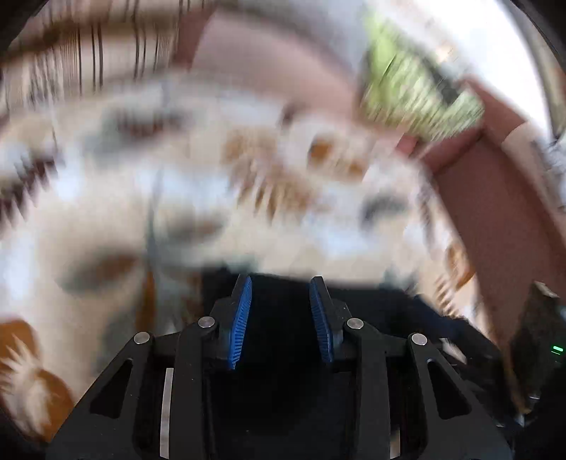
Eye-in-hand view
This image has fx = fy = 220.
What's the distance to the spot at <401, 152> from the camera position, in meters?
0.598 meters
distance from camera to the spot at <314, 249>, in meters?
0.214 meters
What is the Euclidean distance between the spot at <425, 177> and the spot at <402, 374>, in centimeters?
72.0 centimeters
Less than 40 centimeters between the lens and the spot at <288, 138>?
yes
